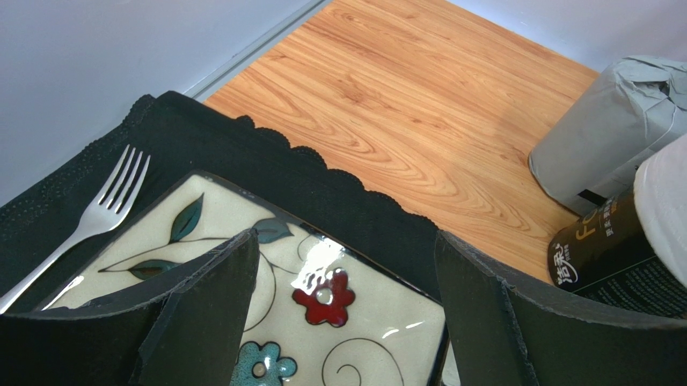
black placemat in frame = Yes
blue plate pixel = No blue plate in view
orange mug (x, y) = Can't see any orange mug
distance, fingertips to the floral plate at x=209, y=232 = 5.0 inches
